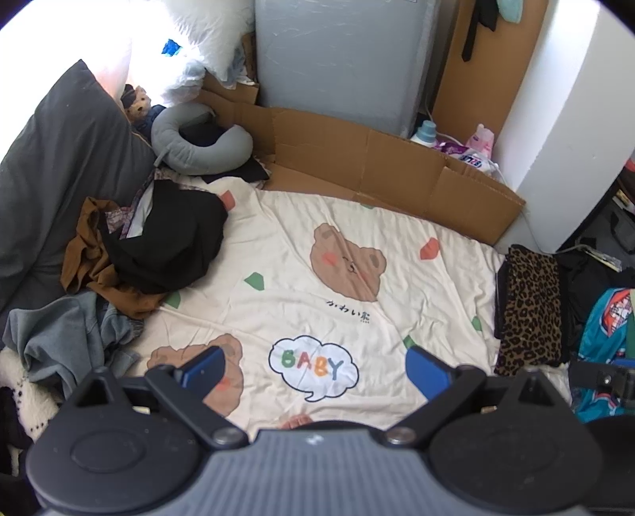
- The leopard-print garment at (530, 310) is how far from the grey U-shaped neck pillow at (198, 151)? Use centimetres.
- The grey U-shaped neck pillow at (198, 151) and the leopard-print garment at (530, 310) are 94.7 cm apart.
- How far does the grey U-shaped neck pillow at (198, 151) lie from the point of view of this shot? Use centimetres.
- The distance from the camera to the grey U-shaped neck pillow at (198, 151) is 69.4 cm.
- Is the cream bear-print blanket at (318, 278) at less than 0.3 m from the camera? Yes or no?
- No.
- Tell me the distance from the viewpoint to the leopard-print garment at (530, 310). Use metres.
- The estimated depth of the leopard-print garment at (530, 310) from the camera is 0.572 m.
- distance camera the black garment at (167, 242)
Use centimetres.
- In this image, the depth of the black garment at (167, 242) is roughly 58.2 cm.
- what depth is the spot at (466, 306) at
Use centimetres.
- Relative to the camera, the spot at (466, 306) sits at a depth of 65.0 cm.
